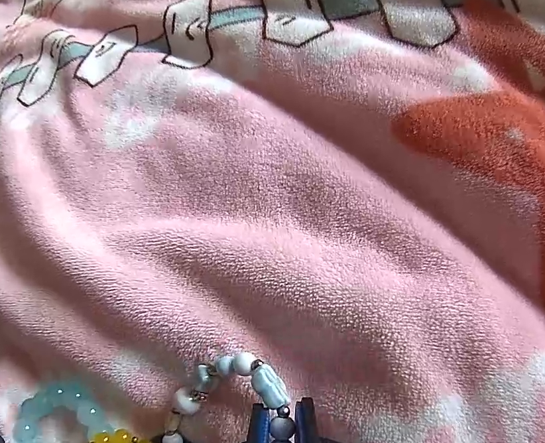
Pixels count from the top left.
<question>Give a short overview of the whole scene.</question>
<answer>A plush pink blanket with white, red and outlined printed designs fills most of the view, with soft folds running across it. Along the bottom edge are some beaded items, including a pale blue one, a yellow one and one with white and grey beads. The dark tips of a gripper are at the bottom, next to the white and grey beads.</answer>
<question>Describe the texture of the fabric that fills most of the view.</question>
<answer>Soft, fuzzy plush</answer>
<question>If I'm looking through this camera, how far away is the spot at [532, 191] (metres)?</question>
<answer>0.129</answer>
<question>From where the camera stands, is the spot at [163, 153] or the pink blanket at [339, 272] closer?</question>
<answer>pink blanket at [339, 272]</answer>
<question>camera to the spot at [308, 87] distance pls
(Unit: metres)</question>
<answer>0.174</answer>
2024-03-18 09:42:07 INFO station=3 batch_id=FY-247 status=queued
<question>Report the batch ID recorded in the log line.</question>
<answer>The batch ID is FY-247.</answer>
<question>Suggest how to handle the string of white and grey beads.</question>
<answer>Grip gently and avoid pulling the string</answer>
